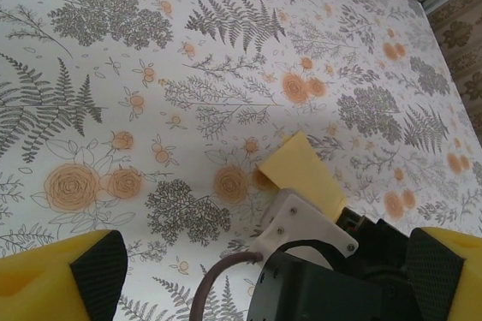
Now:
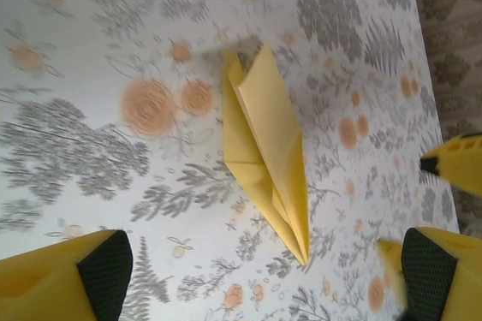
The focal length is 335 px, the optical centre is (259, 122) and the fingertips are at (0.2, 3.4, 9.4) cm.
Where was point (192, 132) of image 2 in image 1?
[260, 201]
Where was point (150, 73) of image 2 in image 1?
[231, 161]
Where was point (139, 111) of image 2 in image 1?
[225, 187]
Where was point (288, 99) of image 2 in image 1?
[334, 177]
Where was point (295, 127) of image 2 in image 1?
[341, 198]
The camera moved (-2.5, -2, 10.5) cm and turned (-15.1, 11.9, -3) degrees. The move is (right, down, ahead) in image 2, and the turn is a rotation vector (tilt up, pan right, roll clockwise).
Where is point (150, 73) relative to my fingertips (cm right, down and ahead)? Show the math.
Same point in image 1: (231, 161)
Lens distortion: small
Without the rotation = (231, 161) rotated by (15.1, -11.9, 3) degrees = (158, 68)
Shift in x = 158 - 150 = 8 px, too small to triangulate
Depth ≈ 24.2 cm
Right of the camera = (x - centre x) · depth / focal length = (150 - 259) · 24.2 / 335 = -7.9 cm
Down from the camera = (y - centre y) · depth / focal length = (73 - 122) · 24.2 / 335 = -3.5 cm
From the fingertips = (right, down, depth) - fingertips = (-7.9, -3.5, 24.2) - (0.2, 3.4, 9.4) = (-8.1, -6.9, 14.8) cm
Between the fingers? no
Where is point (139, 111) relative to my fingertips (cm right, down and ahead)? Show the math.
Same point in image 1: (225, 187)
Lens distortion: small
Without the rotation = (225, 187) rotated by (15.1, -11.9, 3) degrees = (152, 95)
Shift in y = 95 - 111 = -16 px
Pixels from centre = 95 - 122 = -27 px
Depth = (focal length · move down - pixels from centre · move ahead) / shift = (335 · (-2) - (-27) · 10.5) / (-16) = (-670 - (-283.5)) / (-16) = -386.5 / (-16) = 24.2 cm
Right of the camera = (x - centre x) · depth / focal length = (139 - 259) · 24.2 / 335 = -8.7 cm
Down from the camera = (y - centre y) · depth / focal length = (111 - 122) · 24.2 / 335 = -0.8 cm
From the fingertips = (right, down, depth) - fingertips = (-8.7, -0.8, 24.2) - (0.2, 3.4, 9.4) = (-8.9, -4.2, 14.8) cm
Between the fingers? no
